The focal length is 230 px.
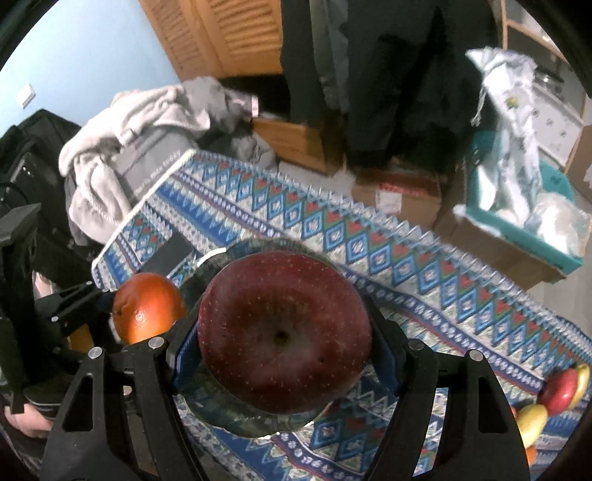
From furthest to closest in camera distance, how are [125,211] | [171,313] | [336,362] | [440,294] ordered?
[125,211] → [440,294] → [171,313] → [336,362]

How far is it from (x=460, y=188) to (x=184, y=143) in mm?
655

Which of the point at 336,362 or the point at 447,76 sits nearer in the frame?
the point at 336,362

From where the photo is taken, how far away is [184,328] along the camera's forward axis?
8.0 cm

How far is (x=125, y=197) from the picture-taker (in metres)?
0.431

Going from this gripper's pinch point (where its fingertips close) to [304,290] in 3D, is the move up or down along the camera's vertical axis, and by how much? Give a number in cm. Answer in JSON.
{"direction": "up", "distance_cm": 2.0}

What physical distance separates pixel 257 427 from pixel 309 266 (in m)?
0.246

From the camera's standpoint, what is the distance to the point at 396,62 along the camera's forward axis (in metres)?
0.270

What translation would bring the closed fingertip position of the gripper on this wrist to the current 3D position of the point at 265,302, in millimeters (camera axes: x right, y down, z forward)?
(-8, -17, -59)

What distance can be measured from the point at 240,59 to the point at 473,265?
32.04 inches

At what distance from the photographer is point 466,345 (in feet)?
0.602

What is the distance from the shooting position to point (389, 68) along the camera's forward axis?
28.3 cm

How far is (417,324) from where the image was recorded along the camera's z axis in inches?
8.00

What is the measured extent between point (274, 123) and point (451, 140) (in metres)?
0.607

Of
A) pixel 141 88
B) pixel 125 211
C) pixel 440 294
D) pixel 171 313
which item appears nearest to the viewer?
pixel 171 313

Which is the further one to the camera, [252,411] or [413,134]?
[413,134]

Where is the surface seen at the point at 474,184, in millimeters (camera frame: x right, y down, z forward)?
(349, -102, 306)

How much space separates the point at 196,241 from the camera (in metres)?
0.378

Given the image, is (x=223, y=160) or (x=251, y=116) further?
(x=251, y=116)

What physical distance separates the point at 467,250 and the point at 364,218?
294 millimetres

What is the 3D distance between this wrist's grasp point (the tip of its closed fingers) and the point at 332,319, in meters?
0.062

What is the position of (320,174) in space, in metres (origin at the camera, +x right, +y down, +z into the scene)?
(0.134, -0.251, 0.849)

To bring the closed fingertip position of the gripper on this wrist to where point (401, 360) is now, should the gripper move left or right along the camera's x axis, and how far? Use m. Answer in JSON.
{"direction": "right", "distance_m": 0.038}

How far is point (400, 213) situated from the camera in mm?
588

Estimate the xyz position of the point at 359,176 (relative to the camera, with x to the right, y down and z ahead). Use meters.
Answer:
(0.235, -0.204, 0.694)

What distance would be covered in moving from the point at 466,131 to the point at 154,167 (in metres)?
0.711

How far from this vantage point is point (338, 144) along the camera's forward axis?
2.467 ft
